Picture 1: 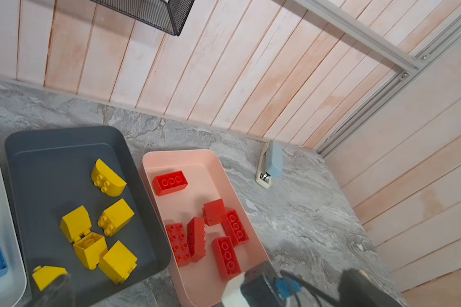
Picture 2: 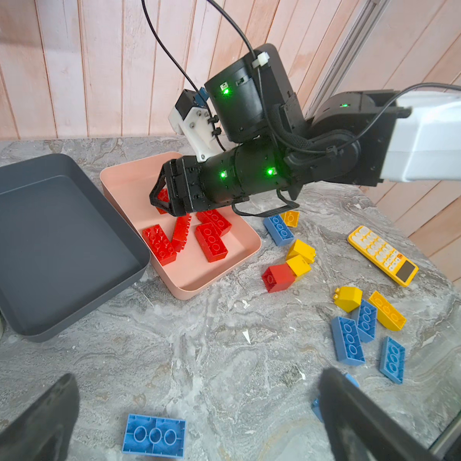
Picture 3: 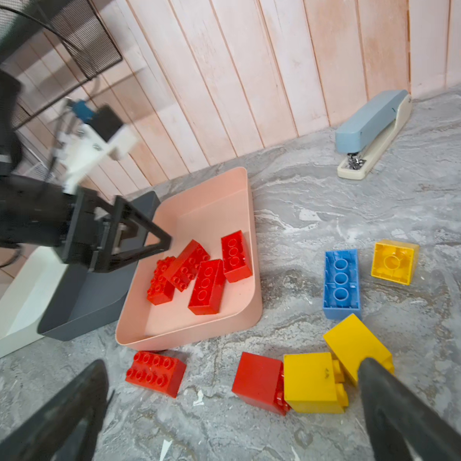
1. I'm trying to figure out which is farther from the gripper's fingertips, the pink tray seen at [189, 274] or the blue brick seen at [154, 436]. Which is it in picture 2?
The pink tray
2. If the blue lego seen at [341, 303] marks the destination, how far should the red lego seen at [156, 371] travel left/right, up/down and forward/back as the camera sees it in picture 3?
184 millimeters right, then 82 millimeters up, then 41 millimeters back
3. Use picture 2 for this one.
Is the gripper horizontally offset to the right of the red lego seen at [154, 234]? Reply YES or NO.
YES
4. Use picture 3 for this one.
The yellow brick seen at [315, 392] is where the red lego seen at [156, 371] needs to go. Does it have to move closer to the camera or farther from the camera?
Closer
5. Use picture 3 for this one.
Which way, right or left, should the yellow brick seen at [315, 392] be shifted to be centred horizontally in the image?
Left
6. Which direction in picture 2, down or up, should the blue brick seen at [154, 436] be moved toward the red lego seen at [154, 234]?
Up
